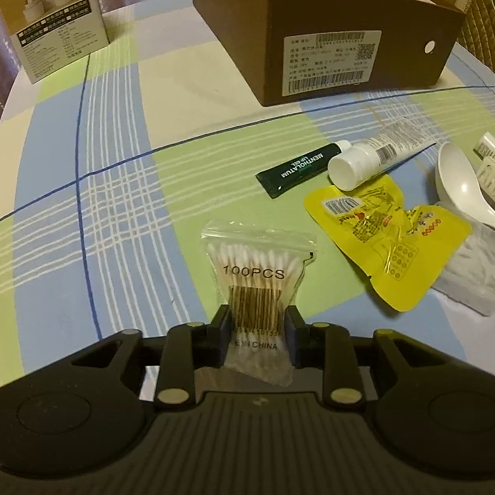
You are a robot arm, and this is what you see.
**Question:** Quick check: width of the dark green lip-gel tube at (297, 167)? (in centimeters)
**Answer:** around 1.9 centimeters

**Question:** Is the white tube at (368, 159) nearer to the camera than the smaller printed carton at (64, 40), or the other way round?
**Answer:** the white tube

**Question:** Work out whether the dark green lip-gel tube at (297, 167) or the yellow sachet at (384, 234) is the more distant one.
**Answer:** the dark green lip-gel tube

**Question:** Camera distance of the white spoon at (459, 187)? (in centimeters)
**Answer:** around 20.2 centimeters

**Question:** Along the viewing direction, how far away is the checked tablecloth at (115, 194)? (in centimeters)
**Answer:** around 20.7 centimeters

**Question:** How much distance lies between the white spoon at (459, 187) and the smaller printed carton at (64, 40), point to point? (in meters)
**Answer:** around 0.490 meters

